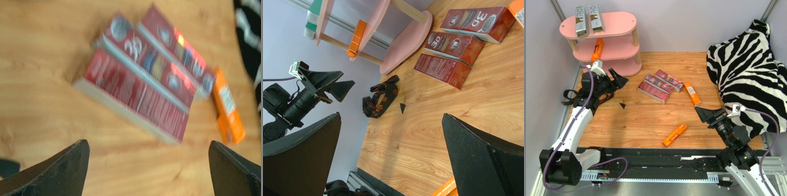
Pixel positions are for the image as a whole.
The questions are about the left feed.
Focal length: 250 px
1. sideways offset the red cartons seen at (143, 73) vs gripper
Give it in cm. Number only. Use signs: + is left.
+1.1
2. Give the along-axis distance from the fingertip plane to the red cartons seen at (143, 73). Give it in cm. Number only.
22.1
